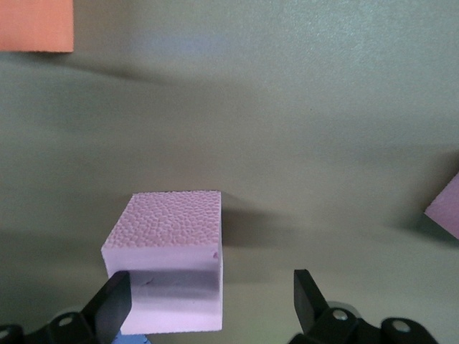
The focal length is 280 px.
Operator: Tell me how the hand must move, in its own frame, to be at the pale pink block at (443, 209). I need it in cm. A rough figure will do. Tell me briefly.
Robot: Estimate: 15cm right, 3cm up and 2cm forward.
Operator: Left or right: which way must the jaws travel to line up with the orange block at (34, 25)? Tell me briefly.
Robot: I'm going with left.
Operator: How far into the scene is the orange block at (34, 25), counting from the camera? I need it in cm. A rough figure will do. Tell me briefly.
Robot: 12cm, roughly.
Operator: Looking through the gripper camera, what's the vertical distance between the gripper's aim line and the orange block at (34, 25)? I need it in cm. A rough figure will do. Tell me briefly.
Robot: 13cm up relative to the gripper axis.
